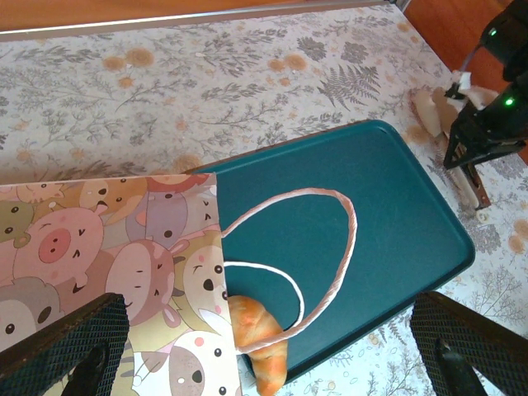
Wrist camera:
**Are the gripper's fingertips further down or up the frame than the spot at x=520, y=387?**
Up.

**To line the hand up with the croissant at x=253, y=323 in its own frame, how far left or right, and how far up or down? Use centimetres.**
Left by 1.4 centimetres / down by 17.6 centimetres.

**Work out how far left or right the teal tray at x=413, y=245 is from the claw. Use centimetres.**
Right by 20.9 centimetres.

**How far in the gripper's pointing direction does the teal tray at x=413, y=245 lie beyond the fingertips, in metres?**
0.312 metres.

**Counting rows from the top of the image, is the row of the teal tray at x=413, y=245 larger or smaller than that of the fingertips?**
Smaller.

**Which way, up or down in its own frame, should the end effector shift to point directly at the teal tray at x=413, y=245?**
Down.

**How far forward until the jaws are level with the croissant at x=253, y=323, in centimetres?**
15.3 centimetres.

